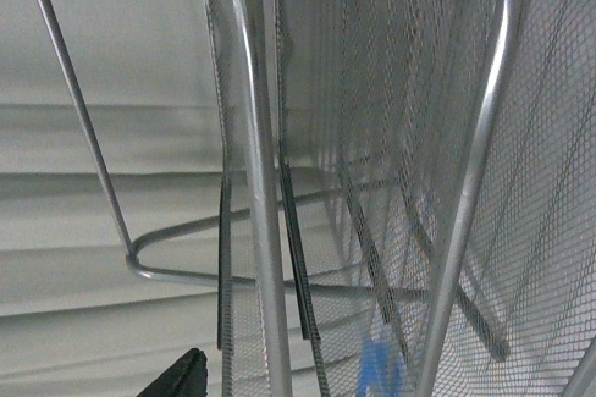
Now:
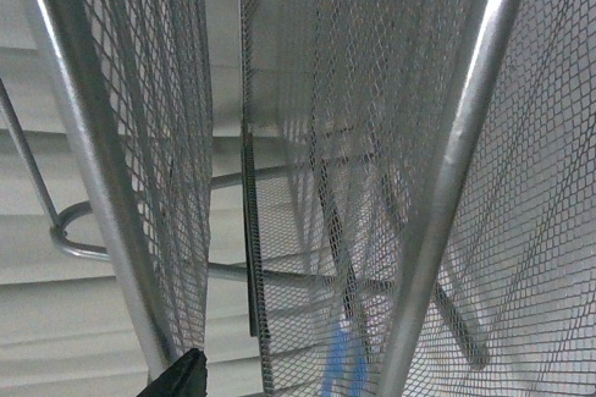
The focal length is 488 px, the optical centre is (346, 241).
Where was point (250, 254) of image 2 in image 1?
[297, 271]
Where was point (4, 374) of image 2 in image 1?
[70, 392]
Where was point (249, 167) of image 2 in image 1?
[289, 195]
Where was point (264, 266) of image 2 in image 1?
[310, 281]
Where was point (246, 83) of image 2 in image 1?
[283, 122]
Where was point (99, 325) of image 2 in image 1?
[155, 344]
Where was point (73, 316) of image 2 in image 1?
[133, 336]
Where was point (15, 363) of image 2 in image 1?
[80, 381]
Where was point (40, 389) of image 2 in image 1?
out of view
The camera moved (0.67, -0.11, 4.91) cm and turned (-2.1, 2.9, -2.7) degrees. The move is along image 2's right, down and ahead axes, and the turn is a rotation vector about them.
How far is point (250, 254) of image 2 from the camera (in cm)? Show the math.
Same point in image 1: (297, 271)
Lens distortion: small
Corrected for the turn = (297, 271) rotated by (2.1, -2.9, 2.7) degrees = (271, 250)
Disparity in x = 271 − 250 = 21 px
Pixels from centre = 271 − 346 = -75 px
Depth = (focal length × move right − pixels from centre × move ahead) ÷ disparity = (488 × 0.67 − (-75) × 4.91) ÷ 21 = (326.96 − (-368.25)) ÷ 21 = 695.21 ÷ 21 = 33.1 cm
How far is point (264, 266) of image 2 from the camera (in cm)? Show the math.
Same point in image 1: (310, 281)
Lens distortion: small
Corrected for the turn = (310, 281) rotated by (2.1, -2.9, 2.7) degrees = (284, 261)
Disparity in x = 284 − 264 = 20 px
Pixels from centre = 284 − 346 = -62 px
Depth = (focal length × move right − pixels from centre × move ahead) ÷ disparity = (488 × 0.67 − (-62) × 4.91) ÷ 20 = (326.96 − (-304.42)) ÷ 20 = 631.38 ÷ 20 = 31.6 cm
